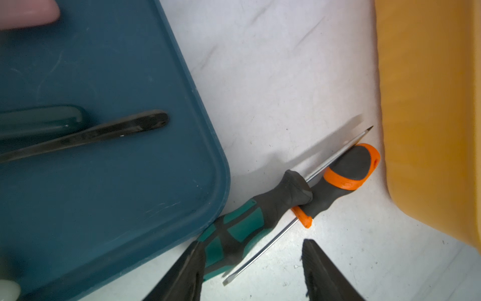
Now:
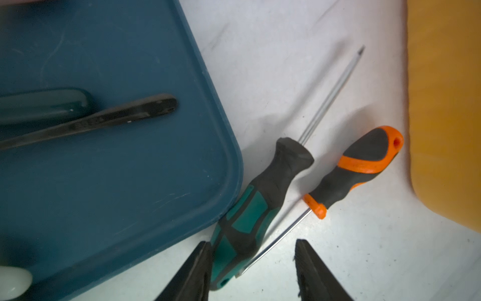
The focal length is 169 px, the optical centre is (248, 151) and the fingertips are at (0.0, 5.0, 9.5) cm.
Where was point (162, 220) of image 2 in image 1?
[152, 229]
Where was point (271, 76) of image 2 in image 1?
[256, 93]
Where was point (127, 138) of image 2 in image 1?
[119, 151]
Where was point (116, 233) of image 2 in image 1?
[107, 243]
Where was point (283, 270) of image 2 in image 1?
[270, 275]
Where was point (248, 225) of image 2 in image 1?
[242, 234]
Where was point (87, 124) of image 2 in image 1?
[81, 138]
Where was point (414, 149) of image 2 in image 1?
[388, 157]
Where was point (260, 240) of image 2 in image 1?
[247, 251]
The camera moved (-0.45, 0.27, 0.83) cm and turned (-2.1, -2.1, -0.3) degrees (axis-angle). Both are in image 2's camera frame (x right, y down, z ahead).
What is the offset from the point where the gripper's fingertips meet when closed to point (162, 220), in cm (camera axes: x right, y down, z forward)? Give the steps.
In image 1: (152, 229)
Lens distortion: small
Corrected for the turn = (152, 229) rotated by (2.1, 2.1, 0.3) degrees = (161, 220)
Parallax in x = 161 - 162 = -1 px, too small to triangulate
Estimated depth ≈ 10.9 cm
Right of the camera ≈ -5.6 cm
Down from the camera ≈ 4.2 cm
Offset = (right, down, depth) - fingertips = (-5.6, 4.2, 10.9) - (0.0, 5.0, 9.5) = (-5.6, -0.8, 1.4) cm
Is that point where the fingertips would close? no
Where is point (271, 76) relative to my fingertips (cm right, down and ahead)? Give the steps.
In image 1: (256, 93)
Lens distortion: small, but non-square pixels can throw off triangulation
Estimated depth ≈ 11.3 cm
Right of the camera ≈ 1.5 cm
Down from the camera ≈ -4.6 cm
Offset = (right, down, depth) - fingertips = (1.5, -4.6, 11.3) - (0.0, 5.0, 9.5) = (1.5, -9.6, 1.8) cm
Is that point where the fingertips would close? no
